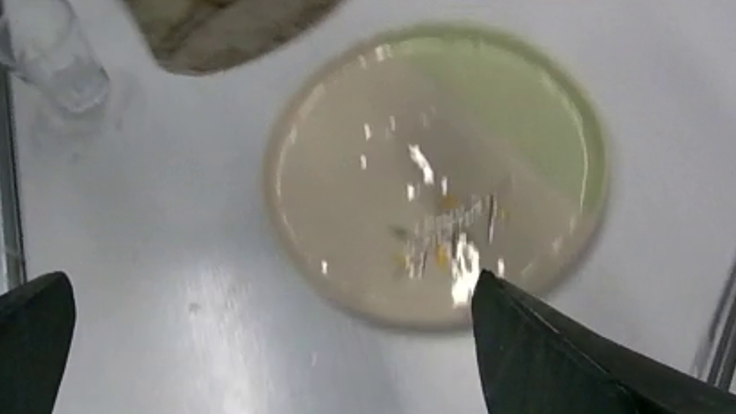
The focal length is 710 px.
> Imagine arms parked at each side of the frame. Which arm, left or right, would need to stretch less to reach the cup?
left
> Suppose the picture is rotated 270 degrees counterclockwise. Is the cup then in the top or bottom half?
top
